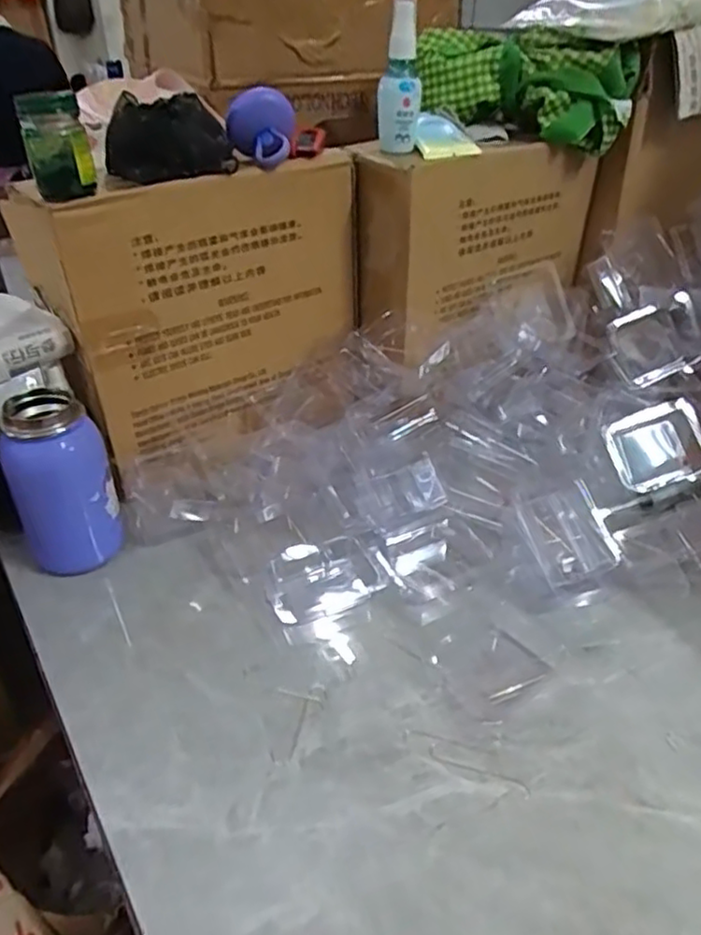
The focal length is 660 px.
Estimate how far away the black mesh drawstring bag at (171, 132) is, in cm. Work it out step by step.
Edges: (104, 148), (233, 148)
Actual size ≈ 10.5 cm
Size in pixels = 233 − 104 = 129 px
Distance from the camera = focal length × actual size ÷ size in pixels = 660 × 10.5 ÷ 129 = 53.7 cm
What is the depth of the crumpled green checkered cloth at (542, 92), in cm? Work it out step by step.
Edges: (417, 69), (633, 102)
Actual size ≈ 22.1 cm
Size in pixels = √((633 − 417)² + (102 − 69)²) = 219 px
Distance from the camera = focal length × actual size ÷ size in pixels = 660 × 22.1 ÷ 219 = 66.6 cm
